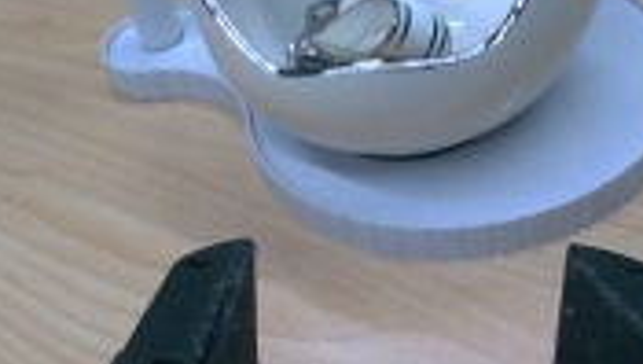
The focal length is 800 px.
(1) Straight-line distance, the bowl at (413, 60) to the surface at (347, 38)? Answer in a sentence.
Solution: From the bowl at (413, 60) to the surface at (347, 38) it is 31 millimetres.
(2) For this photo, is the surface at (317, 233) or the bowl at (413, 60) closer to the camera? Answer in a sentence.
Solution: For the surface at (317, 233) versus the bowl at (413, 60), closer to the camera is the bowl at (413, 60).
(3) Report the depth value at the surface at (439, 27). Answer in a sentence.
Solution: The surface at (439, 27) sits 236 millimetres from the camera.
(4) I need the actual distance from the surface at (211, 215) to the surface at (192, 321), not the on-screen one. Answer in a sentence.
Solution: Measured point to point, the surface at (211, 215) and the surface at (192, 321) are 228 millimetres apart.
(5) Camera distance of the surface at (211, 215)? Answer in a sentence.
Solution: As far as I can tell, the surface at (211, 215) is 311 millimetres from the camera.
